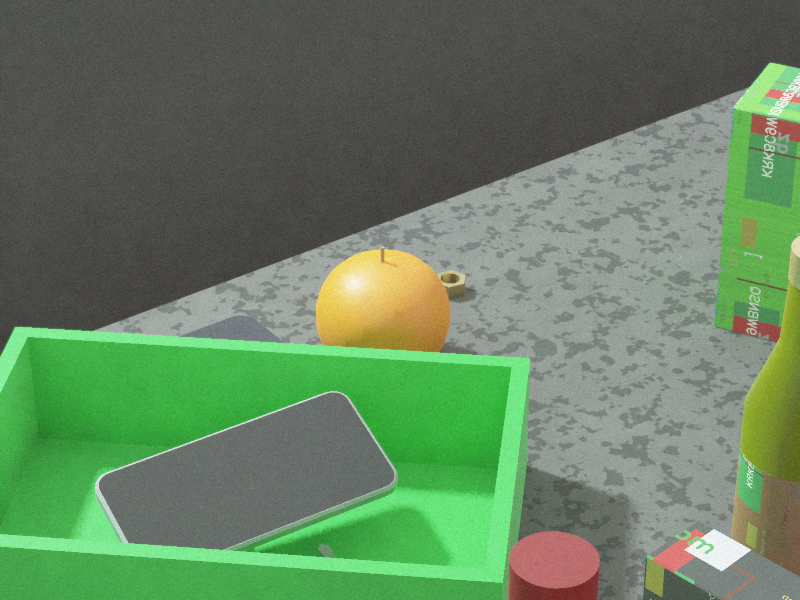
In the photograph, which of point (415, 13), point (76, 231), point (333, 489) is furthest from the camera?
point (415, 13)

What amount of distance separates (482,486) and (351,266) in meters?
0.166

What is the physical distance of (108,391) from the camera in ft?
4.141

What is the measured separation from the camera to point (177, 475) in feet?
3.832

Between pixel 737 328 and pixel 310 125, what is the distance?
20.82 inches

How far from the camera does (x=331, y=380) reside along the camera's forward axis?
1.239 metres

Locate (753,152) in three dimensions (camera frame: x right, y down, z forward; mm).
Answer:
(216, -90, 1317)

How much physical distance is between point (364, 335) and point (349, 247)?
0.631ft

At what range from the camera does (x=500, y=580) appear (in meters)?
1.060

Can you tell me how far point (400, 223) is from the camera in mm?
1508

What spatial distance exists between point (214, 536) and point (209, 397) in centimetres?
13.2

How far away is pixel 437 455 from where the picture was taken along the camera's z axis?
125.8 cm

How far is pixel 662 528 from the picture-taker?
1216 millimetres

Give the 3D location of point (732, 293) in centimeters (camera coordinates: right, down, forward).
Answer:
(21.2, -0.4, 137.4)

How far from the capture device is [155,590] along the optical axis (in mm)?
1088

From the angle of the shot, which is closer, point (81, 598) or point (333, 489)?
point (81, 598)

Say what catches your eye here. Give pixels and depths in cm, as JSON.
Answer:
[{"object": "nut", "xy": [453, 283], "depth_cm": 142.0}]

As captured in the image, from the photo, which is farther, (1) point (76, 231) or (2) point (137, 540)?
(1) point (76, 231)
